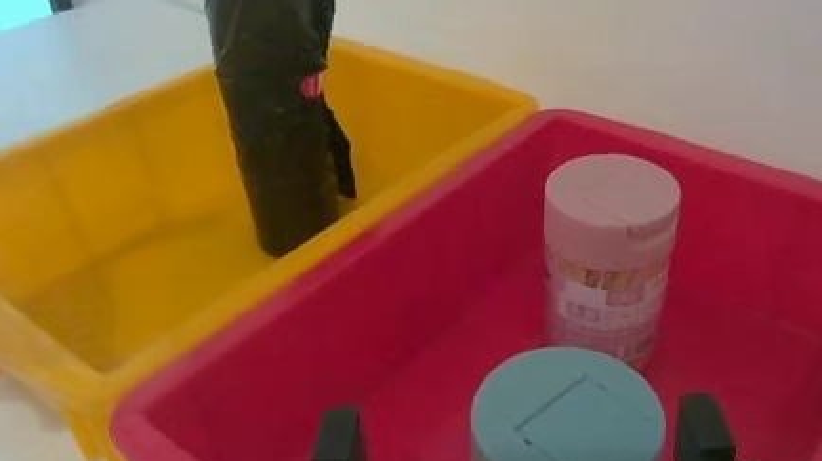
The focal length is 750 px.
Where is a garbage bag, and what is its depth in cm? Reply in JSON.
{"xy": [271, 88], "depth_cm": 31.9}
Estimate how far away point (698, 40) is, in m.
0.386
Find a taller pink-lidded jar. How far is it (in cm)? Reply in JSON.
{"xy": [611, 250], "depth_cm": 26.3}
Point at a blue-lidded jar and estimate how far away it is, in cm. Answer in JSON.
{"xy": [567, 421], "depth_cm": 18.8}
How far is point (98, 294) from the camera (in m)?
0.357
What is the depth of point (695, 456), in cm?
16.1
